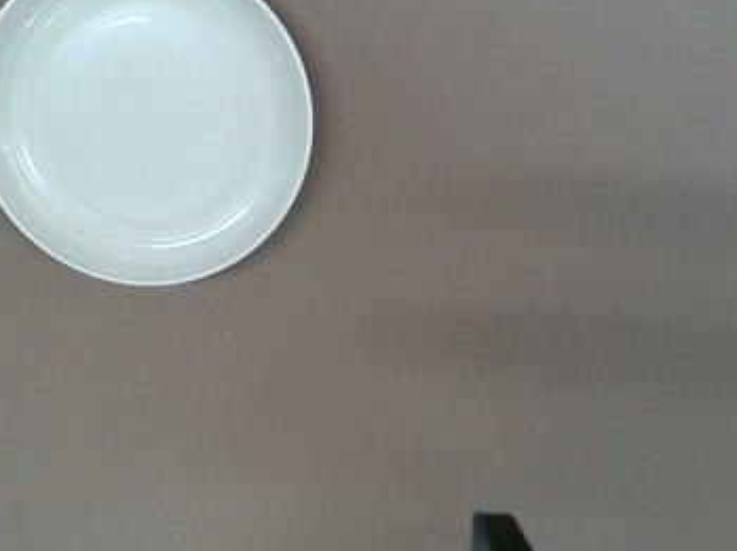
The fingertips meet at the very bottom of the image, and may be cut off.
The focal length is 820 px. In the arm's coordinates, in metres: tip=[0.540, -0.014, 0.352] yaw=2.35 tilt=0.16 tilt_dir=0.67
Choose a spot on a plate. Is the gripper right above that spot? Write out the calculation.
Plate: at (140, 102)
Spot straight below the gripper: (278, 179)
Error right in the image ≈ -0.082 m
Error up in the image ≈ 0.045 m
Image right, in the arm's axes = (cos(yaw), sin(yaw)) = (cos(2.35), sin(2.35)) = (-0.703, 0.711)
Image up, in the arm's axes = (-sin(yaw), cos(yaw)) = (-0.711, -0.703)
Move = error right × image right + error up × image up = -0.082 × (-0.703, 0.711) + 0.045 × (-0.711, -0.703) = (0.026, -0.090) m
Goal = tip + move = (0.540, -0.014) + (0.026, -0.090) = (0.566, -0.104) m
Length of the move = √(0.026² + (-0.090)²) = 0.094 m
Lined up (within 0.02 m)? 0.094 ≥ 0.02, so no
